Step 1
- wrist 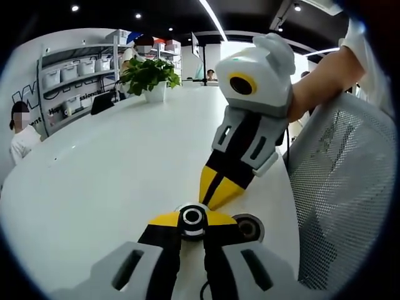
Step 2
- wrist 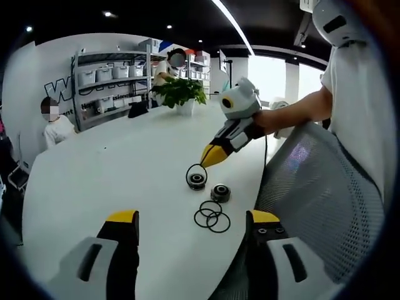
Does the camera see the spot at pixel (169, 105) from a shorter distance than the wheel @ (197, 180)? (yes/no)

No.

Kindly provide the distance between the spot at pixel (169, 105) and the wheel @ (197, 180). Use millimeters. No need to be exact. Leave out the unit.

770

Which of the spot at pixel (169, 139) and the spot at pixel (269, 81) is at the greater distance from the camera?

spot at pixel (269, 81)

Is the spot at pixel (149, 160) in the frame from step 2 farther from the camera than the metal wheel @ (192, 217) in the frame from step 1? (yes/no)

Yes.

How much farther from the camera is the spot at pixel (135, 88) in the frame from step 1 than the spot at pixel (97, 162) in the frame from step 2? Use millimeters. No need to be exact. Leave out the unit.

265

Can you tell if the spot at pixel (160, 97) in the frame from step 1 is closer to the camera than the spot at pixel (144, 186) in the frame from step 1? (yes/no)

No.

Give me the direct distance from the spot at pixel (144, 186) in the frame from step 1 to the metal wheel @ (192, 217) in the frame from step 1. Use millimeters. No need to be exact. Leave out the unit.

96

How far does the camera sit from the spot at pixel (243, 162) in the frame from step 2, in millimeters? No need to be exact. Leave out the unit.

393

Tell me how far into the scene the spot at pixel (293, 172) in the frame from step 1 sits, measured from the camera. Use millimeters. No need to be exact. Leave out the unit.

197

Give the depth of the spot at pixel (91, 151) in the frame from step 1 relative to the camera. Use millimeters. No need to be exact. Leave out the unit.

272

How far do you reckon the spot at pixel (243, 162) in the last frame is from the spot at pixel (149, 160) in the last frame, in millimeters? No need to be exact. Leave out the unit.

301

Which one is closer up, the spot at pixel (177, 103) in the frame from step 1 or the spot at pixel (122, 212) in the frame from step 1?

spot at pixel (122, 212) in the frame from step 1

